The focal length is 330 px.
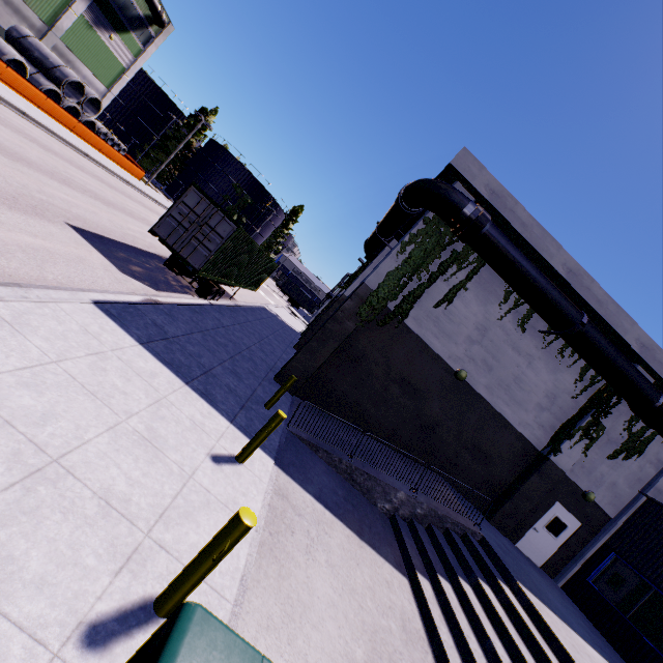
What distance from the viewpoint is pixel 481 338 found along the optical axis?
13.0m

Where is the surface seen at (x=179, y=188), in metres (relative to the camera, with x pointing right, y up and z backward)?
(-25.67, 24.26, -56.06)

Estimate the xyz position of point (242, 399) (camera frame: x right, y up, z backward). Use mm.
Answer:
(-2309, -1769, -8641)

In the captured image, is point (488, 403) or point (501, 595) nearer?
point (501, 595)

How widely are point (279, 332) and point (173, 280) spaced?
974 centimetres

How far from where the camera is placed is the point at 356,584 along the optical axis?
5.85 m

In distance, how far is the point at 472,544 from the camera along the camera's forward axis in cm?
934

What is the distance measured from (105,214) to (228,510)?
14.9 m

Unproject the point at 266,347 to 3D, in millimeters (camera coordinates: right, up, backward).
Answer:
(-3119, -773, -15969)

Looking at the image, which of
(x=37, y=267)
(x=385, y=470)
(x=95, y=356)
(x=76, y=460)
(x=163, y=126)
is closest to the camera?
(x=76, y=460)

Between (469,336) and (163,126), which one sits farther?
(163,126)

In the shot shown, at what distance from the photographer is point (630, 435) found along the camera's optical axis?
43.4ft

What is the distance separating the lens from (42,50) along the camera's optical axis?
2584cm

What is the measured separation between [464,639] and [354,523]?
2795 millimetres

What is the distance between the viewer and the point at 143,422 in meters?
5.04

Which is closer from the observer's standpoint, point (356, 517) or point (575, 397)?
point (356, 517)

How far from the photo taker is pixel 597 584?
1262cm

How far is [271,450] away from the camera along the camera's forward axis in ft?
24.7

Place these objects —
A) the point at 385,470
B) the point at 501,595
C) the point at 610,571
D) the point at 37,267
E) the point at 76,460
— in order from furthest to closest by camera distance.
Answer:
the point at 610,571 > the point at 385,470 > the point at 501,595 > the point at 37,267 > the point at 76,460

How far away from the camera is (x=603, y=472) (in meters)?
13.3

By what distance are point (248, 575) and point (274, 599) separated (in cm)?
45

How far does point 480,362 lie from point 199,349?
10.3 meters

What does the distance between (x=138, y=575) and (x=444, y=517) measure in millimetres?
8976
